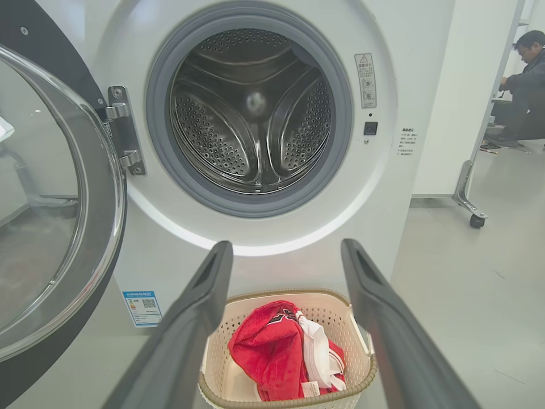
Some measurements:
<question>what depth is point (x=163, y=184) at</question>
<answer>It's 18.9 inches away.</answer>
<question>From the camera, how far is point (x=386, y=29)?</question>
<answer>Depth: 14.8 inches.</answer>
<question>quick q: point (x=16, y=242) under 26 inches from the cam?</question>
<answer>yes</answer>
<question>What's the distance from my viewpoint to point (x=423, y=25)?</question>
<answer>Depth: 14.5 inches.</answer>
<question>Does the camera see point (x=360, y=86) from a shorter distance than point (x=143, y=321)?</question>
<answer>yes</answer>
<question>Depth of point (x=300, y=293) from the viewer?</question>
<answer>That's 21.7 inches.</answer>
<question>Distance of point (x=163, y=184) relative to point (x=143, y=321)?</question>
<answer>It comes to 13.1 inches.</answer>
